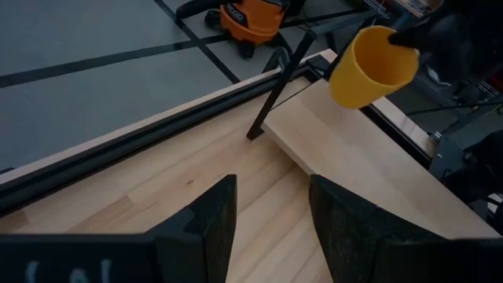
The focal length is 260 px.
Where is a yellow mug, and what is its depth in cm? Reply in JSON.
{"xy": [376, 69], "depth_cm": 37.5}
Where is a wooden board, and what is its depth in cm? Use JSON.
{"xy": [325, 134], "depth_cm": 38.5}
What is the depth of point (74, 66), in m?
1.358
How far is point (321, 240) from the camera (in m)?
0.092
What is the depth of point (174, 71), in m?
1.630
